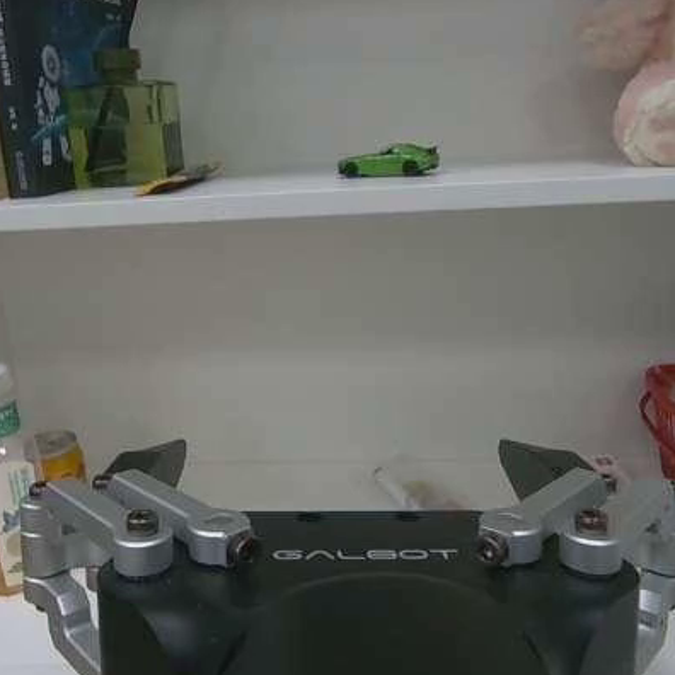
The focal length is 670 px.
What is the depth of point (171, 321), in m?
0.763
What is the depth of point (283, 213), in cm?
47.9
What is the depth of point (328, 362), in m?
0.760
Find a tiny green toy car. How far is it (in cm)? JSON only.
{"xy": [403, 161], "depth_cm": 52.4}
